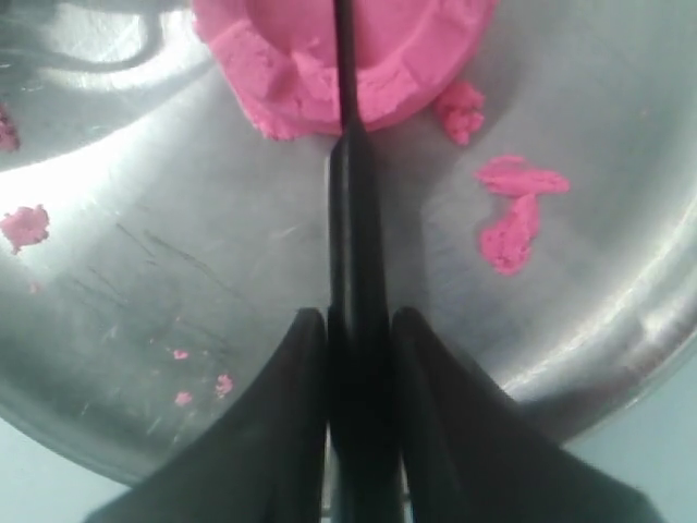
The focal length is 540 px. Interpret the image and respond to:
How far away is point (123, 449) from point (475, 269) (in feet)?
0.330

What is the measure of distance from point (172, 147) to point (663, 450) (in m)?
0.146

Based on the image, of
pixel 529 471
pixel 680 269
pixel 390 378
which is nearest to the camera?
pixel 529 471

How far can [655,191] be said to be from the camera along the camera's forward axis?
12.9cm

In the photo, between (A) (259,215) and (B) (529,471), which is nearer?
(B) (529,471)

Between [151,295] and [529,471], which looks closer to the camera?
[529,471]

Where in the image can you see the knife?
[354,208]

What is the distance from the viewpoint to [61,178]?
0.136 meters

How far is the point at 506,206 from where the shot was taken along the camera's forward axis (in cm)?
13.1

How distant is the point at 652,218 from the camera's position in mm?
129

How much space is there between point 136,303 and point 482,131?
9.7 centimetres

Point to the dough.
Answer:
(263,56)

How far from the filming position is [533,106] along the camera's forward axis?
12.9 centimetres

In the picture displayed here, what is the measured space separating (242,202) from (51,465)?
0.310ft

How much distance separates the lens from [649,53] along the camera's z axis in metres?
0.127

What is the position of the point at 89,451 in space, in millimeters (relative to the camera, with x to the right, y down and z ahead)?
(-66, 55, 139)

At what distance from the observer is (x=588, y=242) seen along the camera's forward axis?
0.427 ft

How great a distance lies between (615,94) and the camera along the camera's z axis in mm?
128

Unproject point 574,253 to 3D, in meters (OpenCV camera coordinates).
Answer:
(0.055, 0.004, 0.131)
